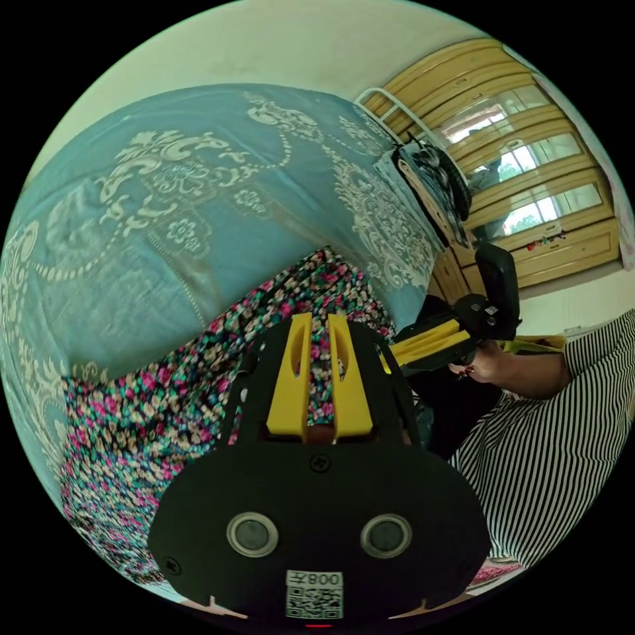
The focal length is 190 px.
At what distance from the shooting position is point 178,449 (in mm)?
151

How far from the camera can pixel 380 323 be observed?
319 millimetres

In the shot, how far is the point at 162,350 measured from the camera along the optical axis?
0.17 meters

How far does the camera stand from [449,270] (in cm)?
144.6

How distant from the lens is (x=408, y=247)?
492mm

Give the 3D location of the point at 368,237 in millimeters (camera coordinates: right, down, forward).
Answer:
(115, -201, 401)

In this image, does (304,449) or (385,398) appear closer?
(304,449)

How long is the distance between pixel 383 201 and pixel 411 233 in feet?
0.47

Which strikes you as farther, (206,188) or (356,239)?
(356,239)

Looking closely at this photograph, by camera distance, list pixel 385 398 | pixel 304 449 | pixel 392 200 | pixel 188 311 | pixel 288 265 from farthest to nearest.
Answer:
1. pixel 392 200
2. pixel 288 265
3. pixel 188 311
4. pixel 385 398
5. pixel 304 449

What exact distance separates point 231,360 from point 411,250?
0.55 metres

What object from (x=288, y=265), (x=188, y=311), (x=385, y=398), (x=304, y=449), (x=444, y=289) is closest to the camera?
(x=304, y=449)

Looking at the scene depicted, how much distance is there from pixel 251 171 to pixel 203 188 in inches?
4.09

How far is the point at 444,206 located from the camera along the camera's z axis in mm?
497

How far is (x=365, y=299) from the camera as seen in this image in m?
0.30

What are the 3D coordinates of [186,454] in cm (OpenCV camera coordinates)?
(-16.2, 15.9, 15.4)

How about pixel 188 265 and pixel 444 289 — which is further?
pixel 444 289

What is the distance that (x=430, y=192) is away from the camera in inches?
19.25

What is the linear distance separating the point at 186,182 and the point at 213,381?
0.32 metres

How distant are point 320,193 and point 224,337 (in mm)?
349

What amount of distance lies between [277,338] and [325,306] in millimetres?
167

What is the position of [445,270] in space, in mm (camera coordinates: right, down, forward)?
(1185, -495, 1477)

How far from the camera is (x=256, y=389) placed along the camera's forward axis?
0.244ft
